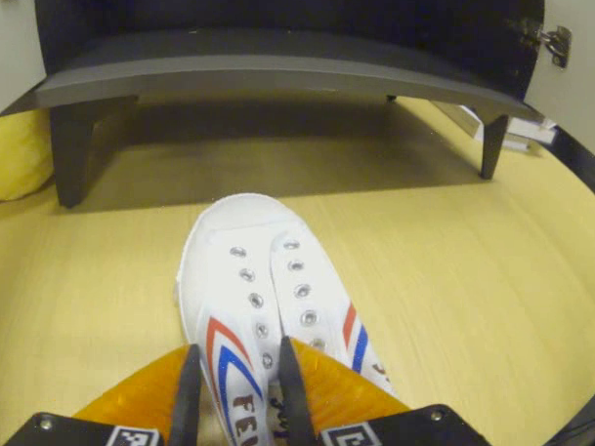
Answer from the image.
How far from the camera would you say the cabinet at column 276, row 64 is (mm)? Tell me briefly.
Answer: The estimated depth of the cabinet at column 276, row 64 from the camera is 164 millimetres.
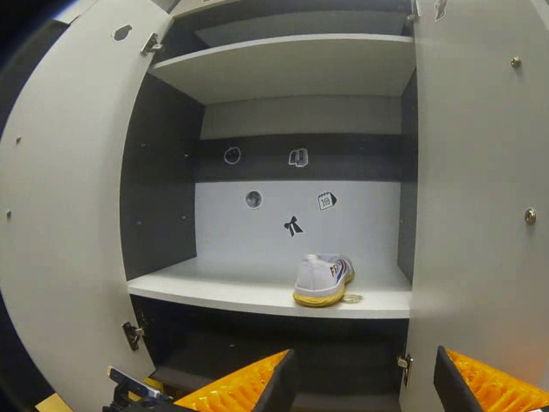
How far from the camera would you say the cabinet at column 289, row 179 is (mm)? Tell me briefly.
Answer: The estimated depth of the cabinet at column 289, row 179 from the camera is 628 millimetres.
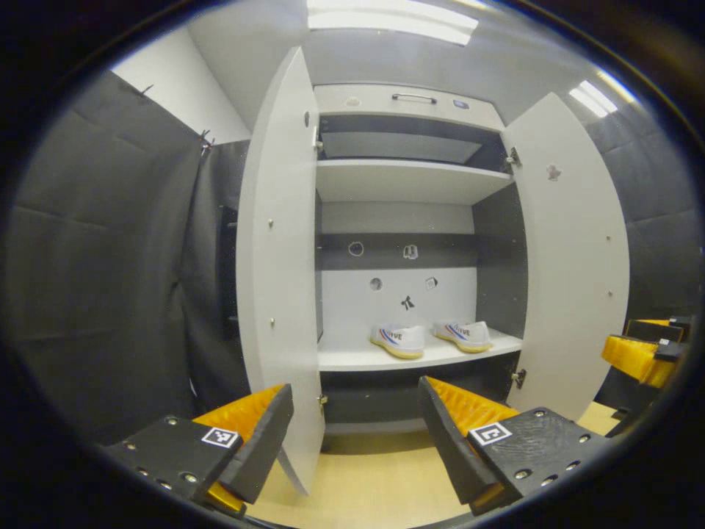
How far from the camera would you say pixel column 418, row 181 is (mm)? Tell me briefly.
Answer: The estimated depth of pixel column 418, row 181 from the camera is 563 millimetres.
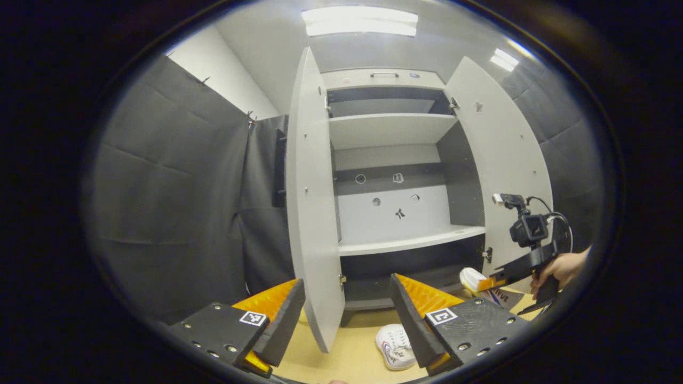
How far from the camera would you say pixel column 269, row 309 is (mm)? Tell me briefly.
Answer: The estimated depth of pixel column 269, row 309 from the camera is 72 millimetres.
